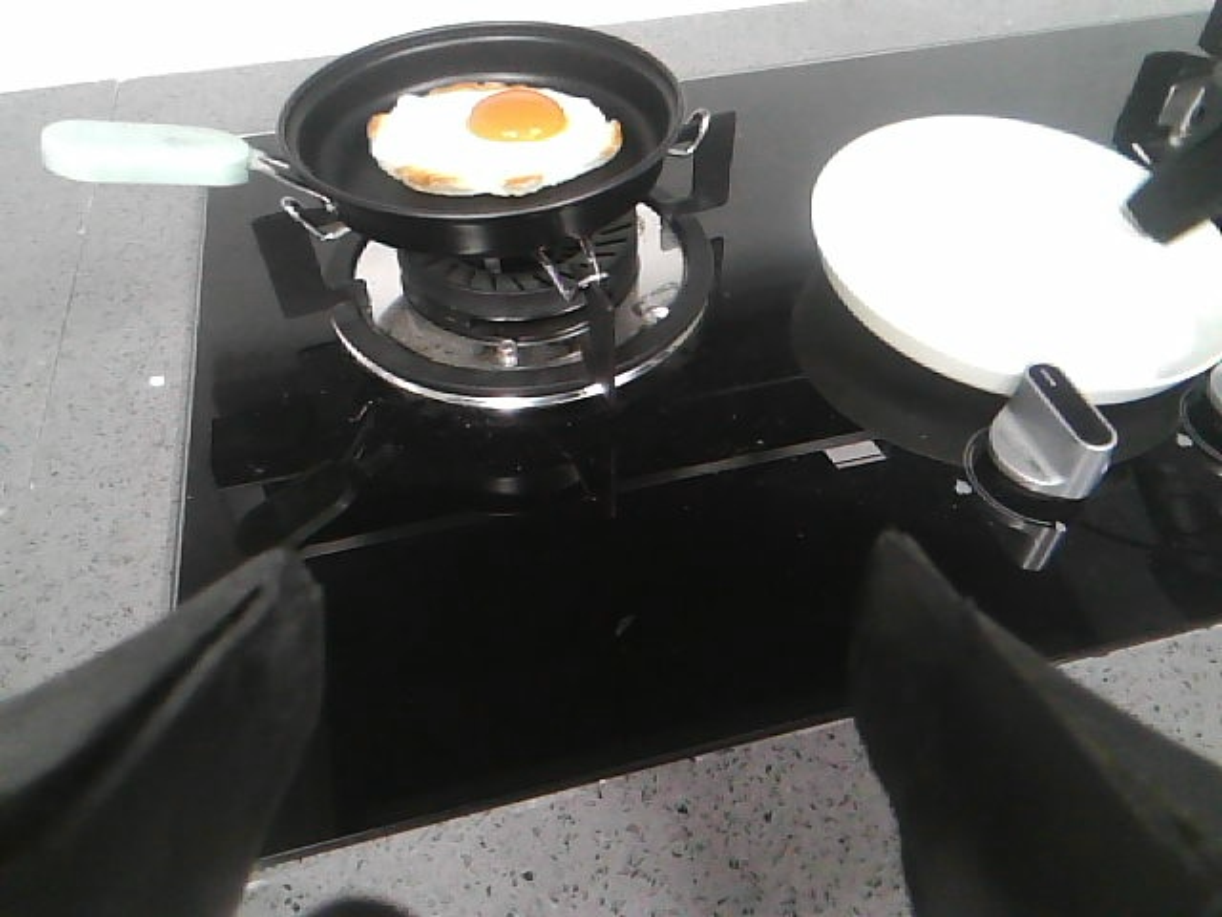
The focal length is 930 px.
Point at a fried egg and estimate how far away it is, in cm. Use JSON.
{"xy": [468, 138], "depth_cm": 39.6}
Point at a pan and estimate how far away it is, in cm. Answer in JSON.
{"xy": [659, 128], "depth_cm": 39.1}
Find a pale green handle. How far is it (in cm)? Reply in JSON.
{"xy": [86, 151], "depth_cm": 30.9}
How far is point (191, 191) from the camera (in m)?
0.505
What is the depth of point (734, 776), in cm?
27.9
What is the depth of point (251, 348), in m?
0.413
